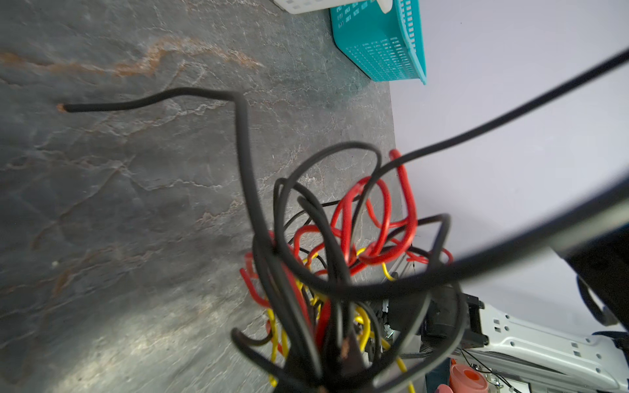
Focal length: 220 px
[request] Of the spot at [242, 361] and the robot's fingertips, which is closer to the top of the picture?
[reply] the robot's fingertips
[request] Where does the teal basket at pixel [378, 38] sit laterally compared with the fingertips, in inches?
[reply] right 3.5 in
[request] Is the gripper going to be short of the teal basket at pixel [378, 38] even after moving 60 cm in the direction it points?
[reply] no
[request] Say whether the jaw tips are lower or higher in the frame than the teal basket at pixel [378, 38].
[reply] lower
